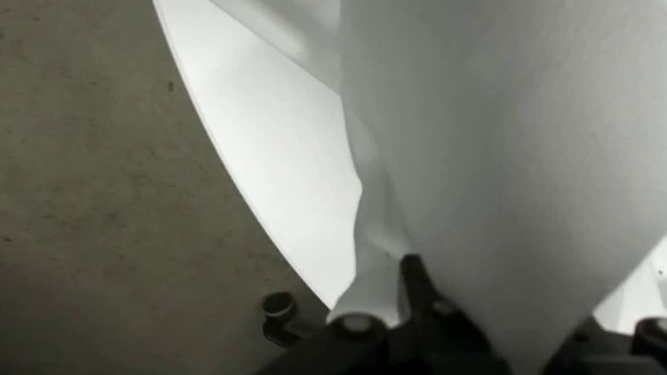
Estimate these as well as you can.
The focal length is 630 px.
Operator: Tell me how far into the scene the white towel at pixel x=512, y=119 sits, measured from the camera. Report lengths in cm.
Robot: ~12 centimetres.
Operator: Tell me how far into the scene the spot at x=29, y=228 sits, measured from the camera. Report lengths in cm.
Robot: ~119 centimetres.
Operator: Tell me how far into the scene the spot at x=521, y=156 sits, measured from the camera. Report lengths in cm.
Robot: ~12 centimetres.
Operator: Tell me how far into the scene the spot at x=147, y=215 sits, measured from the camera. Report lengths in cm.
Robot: ~119 centimetres.
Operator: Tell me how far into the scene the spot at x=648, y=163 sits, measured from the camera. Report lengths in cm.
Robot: ~11 centimetres.
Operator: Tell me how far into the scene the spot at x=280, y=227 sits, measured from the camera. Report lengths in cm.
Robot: ~34 centimetres.
